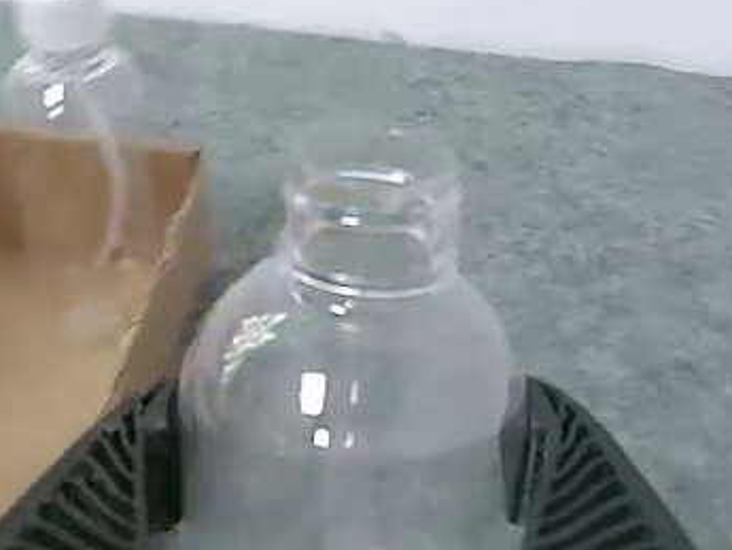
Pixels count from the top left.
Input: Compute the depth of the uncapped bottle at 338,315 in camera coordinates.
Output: Around 117 millimeters.
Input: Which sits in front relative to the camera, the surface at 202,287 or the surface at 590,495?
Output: The surface at 590,495.
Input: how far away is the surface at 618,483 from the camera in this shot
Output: Around 106 millimeters.
